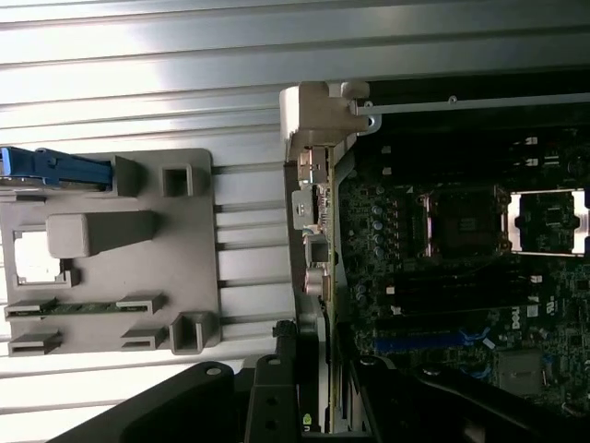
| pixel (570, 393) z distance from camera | 15.1 in |
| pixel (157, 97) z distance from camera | 14.6 in |
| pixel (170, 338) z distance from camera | 13.5 in |
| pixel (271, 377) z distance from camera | 3.9 in |
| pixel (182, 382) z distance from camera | 3.7 in |
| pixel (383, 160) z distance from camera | 14.0 in |
